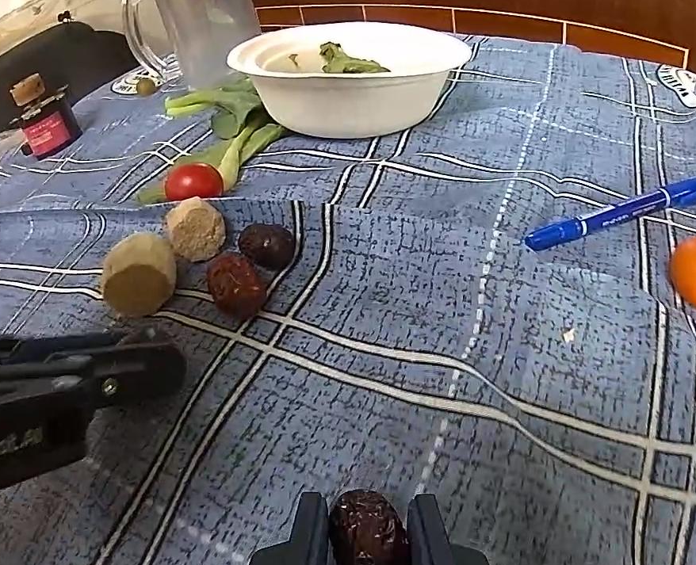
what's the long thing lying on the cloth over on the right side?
it's a blue marker pen.

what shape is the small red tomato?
it's round, like a little ball.

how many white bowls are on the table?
there's just one white bowl.

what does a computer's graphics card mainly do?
it mainly renders the images that get shown on the screen.

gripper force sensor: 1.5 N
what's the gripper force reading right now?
1.5 N

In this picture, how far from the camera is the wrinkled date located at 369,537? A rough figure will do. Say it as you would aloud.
ten centimetres

